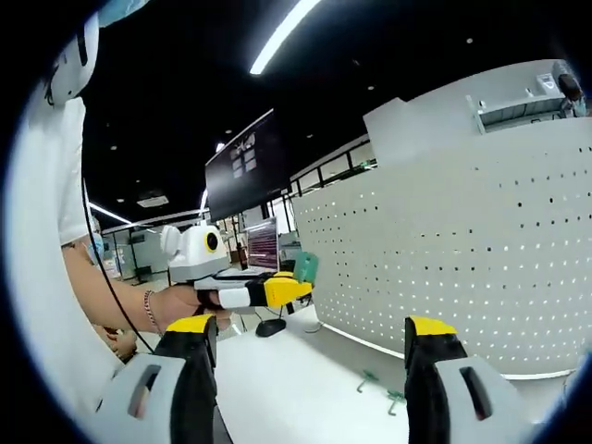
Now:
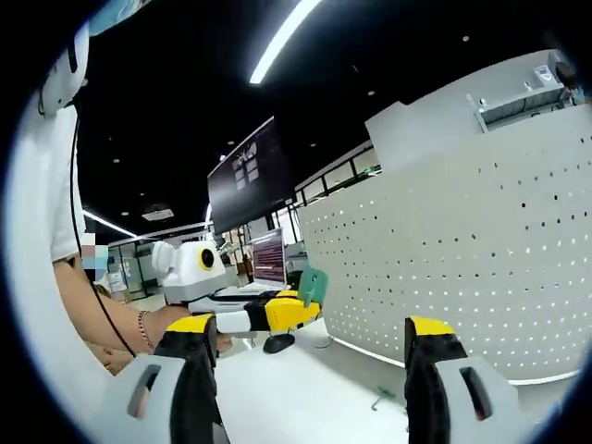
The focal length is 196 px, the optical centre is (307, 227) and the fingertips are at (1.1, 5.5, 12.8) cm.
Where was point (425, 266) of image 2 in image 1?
[414, 258]
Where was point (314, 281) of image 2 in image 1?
[307, 263]
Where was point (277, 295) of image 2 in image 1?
[275, 275]
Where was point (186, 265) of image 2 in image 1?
[193, 247]
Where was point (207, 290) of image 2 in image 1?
[211, 271]
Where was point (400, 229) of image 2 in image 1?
[395, 222]
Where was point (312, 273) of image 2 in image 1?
[305, 256]
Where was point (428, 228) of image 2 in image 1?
[422, 221]
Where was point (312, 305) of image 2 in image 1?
[305, 284]
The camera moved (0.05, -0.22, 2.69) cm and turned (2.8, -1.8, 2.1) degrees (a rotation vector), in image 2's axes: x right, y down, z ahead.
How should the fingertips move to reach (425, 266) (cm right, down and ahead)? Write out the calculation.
In image 1: (414, 258)
Lens distortion: too large to triangulate
Depth by eye ≈ 24.4 cm
Right of the camera ≈ 17.2 cm
Down from the camera ≈ 5.7 cm
Offset = (right, down, depth) - fingertips = (17.2, 5.7, 24.4) - (1.1, 5.5, 12.8) = (16.1, 0.2, 11.6) cm
If I closed now, would that point be between the fingertips? no
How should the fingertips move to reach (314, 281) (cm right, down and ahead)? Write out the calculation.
In image 1: (307, 263)
Lens distortion: small
With the camera's turn undone = (307, 263) rotated by (-2.8, 1.8, -2.1) degrees = (315, 273)
Disparity in y = 273 - 281 = -8 px, too small to triangulate
Depth by eye ≈ 17.3 cm
Right of the camera = (x - centre x) * depth / focal length = (314 - 307) * 17.3 / 196 = 0.6 cm
Down from the camera = (y - centre y) * depth / focal length = (281 - 227) * 17.3 / 196 = 4.8 cm
Offset = (right, down, depth) - fingertips = (0.6, 4.8, 17.3) - (1.1, 5.5, 12.8) = (-0.5, -0.7, 4.5) cm
If I closed now, would that point be between the fingertips? no
